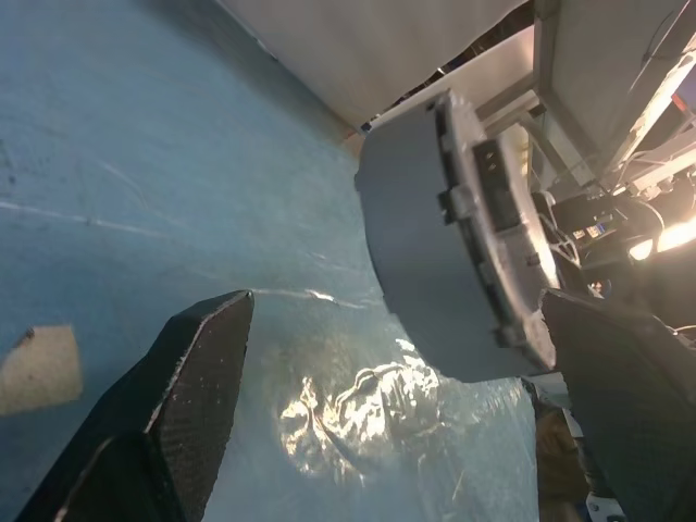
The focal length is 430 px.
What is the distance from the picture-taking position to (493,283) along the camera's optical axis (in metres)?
0.10

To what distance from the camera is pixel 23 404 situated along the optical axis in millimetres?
114

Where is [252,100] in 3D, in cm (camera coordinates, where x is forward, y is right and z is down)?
(43.9, -10.1, -16.9)

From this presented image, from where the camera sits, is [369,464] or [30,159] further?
[369,464]

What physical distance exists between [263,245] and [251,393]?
0.12 meters

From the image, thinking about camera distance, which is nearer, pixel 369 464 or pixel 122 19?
pixel 369 464

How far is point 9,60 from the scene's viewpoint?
181 mm

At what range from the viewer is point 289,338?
0.803 feet

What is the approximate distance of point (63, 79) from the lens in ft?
0.67

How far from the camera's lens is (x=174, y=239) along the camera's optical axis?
0.21 meters

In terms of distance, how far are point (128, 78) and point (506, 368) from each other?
268mm

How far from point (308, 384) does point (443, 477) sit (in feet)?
0.48

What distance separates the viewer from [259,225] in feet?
0.96

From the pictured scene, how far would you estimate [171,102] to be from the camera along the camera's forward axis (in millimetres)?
285

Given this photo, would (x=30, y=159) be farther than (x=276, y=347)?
No

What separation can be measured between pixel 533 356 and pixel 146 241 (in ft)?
0.54

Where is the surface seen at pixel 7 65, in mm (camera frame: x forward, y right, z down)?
(179, -147, -85)

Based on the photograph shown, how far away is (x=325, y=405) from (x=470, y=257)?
0.16 metres

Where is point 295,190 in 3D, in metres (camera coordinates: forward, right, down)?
(0.392, -0.051, -0.067)

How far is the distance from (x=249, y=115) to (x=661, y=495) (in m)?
0.41

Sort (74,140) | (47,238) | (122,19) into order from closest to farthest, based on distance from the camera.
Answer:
(47,238) < (74,140) < (122,19)

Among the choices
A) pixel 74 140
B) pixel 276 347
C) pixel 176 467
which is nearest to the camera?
pixel 176 467

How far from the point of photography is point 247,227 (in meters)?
0.28
